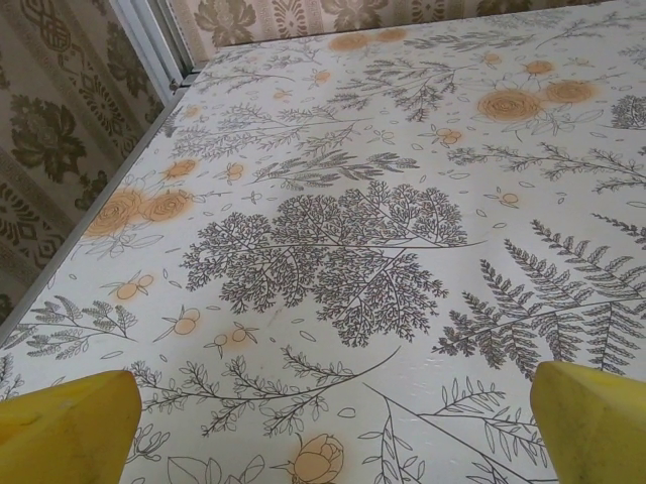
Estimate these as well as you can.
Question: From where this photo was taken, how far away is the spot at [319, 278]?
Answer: Approximately 20.0cm

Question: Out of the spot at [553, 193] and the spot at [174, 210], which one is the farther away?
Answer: The spot at [174, 210]

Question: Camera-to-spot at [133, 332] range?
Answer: Approximately 19.8cm

